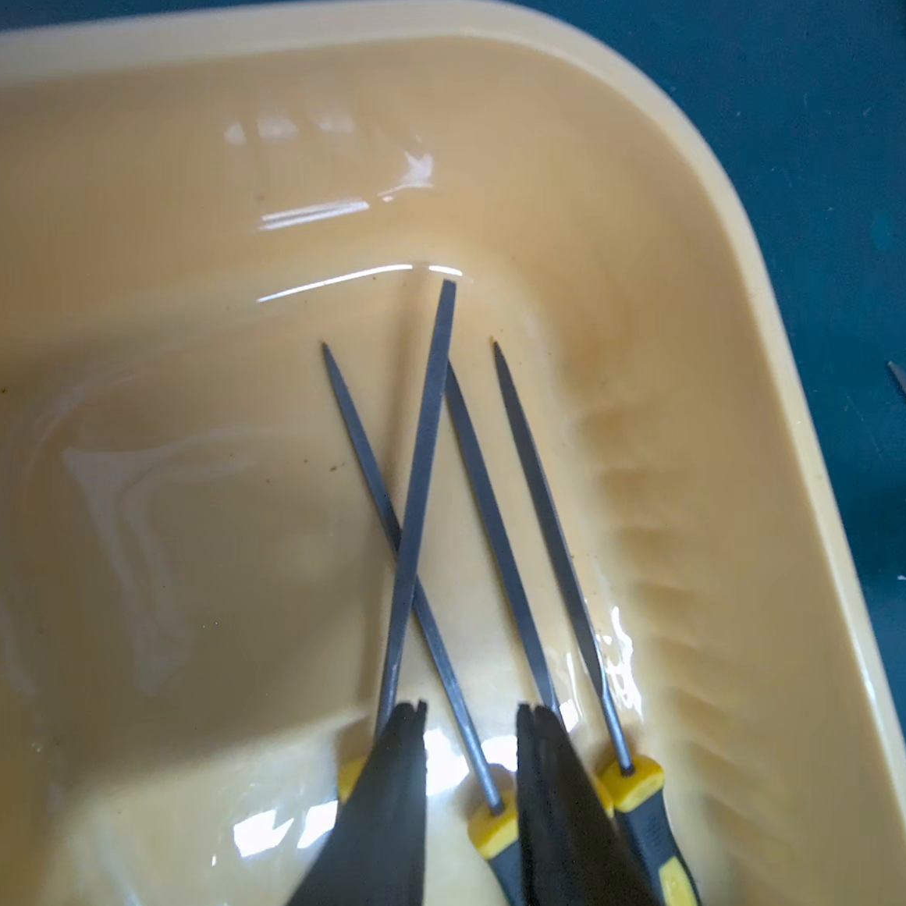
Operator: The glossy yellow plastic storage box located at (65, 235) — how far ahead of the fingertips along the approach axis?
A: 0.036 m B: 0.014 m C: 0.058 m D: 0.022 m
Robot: A
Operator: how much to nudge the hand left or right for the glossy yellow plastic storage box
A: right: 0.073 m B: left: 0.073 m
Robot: B
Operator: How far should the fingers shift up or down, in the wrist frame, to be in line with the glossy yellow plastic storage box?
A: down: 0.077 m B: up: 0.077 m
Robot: B
